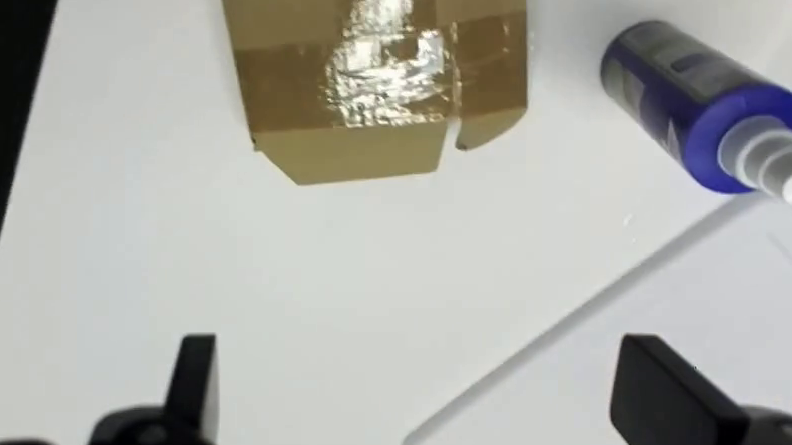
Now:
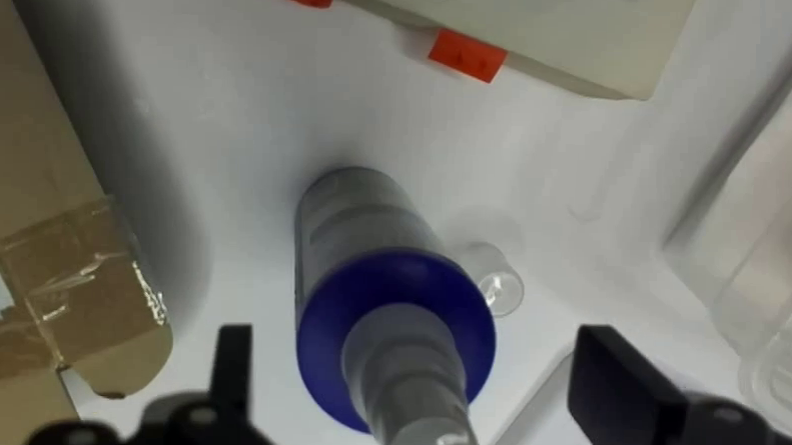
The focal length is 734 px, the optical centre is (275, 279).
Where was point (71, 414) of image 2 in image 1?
[436, 155]
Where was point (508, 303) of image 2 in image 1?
hidden
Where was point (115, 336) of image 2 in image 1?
[494, 106]
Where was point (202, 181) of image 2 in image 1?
[554, 8]
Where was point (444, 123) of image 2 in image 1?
[740, 2]
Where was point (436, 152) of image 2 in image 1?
[725, 22]
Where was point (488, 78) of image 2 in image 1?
out of view
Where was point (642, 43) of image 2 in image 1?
out of view
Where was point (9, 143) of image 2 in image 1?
out of view
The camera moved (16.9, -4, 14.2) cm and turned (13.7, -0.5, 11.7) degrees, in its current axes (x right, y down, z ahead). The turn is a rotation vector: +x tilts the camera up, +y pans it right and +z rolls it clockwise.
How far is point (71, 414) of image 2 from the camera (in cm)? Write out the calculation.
In image 1: (436, 155)
Lens distortion: small
Without the rotation = (436, 155) rotated by (-13.7, 0.5, -11.7) degrees = (430, 300)
Disparity in x = 430 - 71 = 359 px
Pixels from centre = 430 - 275 = 155 px
Depth = (focal length * move right - pixels from centre * move ahead) / disparity = (734 * 16.9 - 155 * 14.2) / 359 = (12404.6 - 2201) / 359 = 10203.6 / 359 = 28.4 cm
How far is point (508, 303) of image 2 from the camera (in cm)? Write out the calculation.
In image 1: hidden, so can't triangulate
Estimated depth ≈ 29.4 cm
